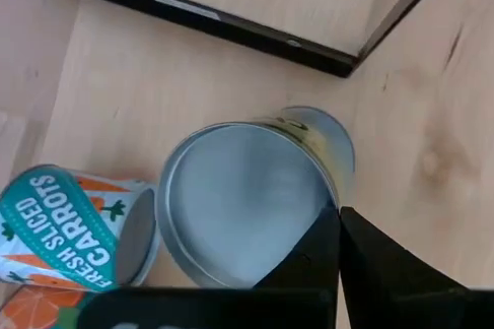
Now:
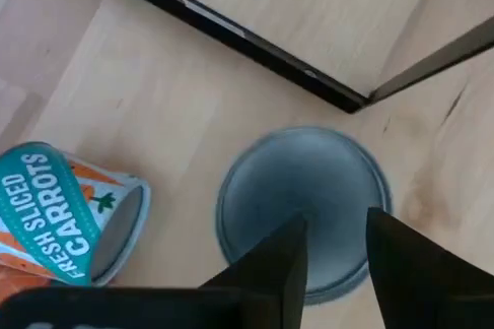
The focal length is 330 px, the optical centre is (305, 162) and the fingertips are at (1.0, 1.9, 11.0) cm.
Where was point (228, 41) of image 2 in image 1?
[209, 29]
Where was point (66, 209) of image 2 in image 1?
[80, 223]
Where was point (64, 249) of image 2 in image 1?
[87, 261]
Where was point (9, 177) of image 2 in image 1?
[22, 202]
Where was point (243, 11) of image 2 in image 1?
out of view
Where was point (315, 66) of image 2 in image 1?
[298, 34]
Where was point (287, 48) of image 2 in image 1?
[265, 21]
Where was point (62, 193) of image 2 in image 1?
[74, 209]
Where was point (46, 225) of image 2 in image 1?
[65, 242]
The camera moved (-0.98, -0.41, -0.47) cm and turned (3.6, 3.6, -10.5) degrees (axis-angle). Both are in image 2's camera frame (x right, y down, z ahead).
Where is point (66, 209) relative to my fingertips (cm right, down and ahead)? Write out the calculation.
In image 1: (80, 223)
Lens distortion: small
With the camera's turn undone = (80, 223) rotated by (-3.6, -3.6, 10.5) degrees = (36, 201)
Parallax in x = 36 − 66 = -30 px
Pixels from centre = 36 − 305 = -269 px
Depth = (focal length × move right − pixels from centre × move ahead) / parallax = (330 × (-0.98) − (-269) × (-0.47)) / (-30) = (-323.4 − 126.43) / (-30) = -449.83 / (-30) = 15.0 cm
Right of the camera ≈ -11.0 cm
Down from the camera ≈ 2.2 cm
From the fingertips = (right, down, depth) − fingertips = (-11.0, 2.2, 15.0) − (1.0, 1.9, 11.0) = (-12.0, 0.3, 4.0) cm
Is that point where the fingertips would close? no
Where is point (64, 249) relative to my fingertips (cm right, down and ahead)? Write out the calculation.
In image 1: (87, 261)
Lens distortion: small
With the camera's turn undone = (87, 261) rotated by (-3.6, -3.6, 10.5) degrees = (34, 243)
Parallax in x = 34 − 64 = -30 px
Pixels from centre = 34 − 305 = -271 px
Depth = (focal length × move right − pixels from centre × move ahead) / parallax = (330 × (-0.98) − (-271) × (-0.47)) / (-30) = (-323.4 − 127.37) / (-30) = -450.77 / (-30) = 15.0 cm
Right of the camera ≈ -11.1 cm
Down from the camera ≈ 4.0 cm
From the fingertips = (right, down, depth) − fingertips = (-11.1, 4.0, 15.0) − (1.0, 1.9, 11.0) = (-12.1, 2.1, 4.0) cm
Is that point where the fingertips would close? no
